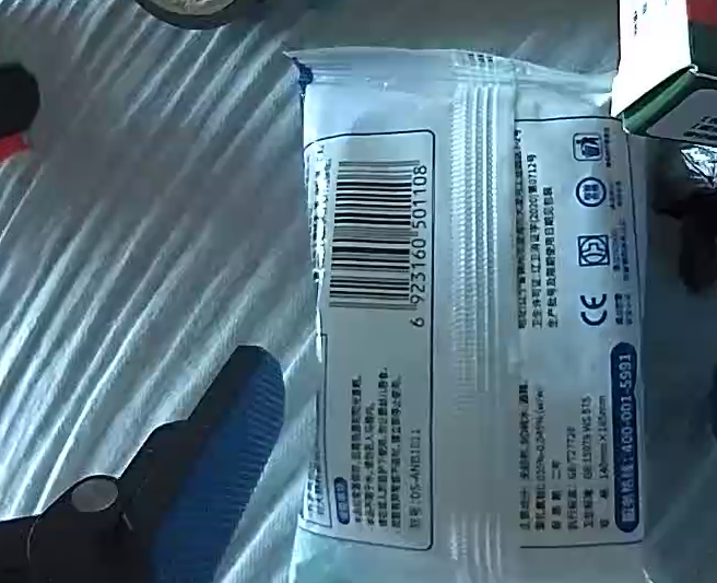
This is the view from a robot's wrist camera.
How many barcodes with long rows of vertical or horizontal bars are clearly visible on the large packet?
There is one barcode.
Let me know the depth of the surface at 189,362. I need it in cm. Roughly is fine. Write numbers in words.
fourteen centimetres
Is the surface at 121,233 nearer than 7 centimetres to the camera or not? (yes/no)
no
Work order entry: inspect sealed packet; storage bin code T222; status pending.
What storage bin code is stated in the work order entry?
T222
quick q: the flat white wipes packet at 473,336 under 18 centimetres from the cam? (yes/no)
yes
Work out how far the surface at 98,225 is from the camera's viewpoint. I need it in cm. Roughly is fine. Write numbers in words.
fifteen centimetres
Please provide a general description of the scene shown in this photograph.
A pale plastic packet with printed text lies on a light, shiny surface marked by diagonal streaks of light. Several other items are only partly visible around the edges of the view. A black and blue gripper finger extends in from the lower left.
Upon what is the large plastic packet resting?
A light, shiny surface
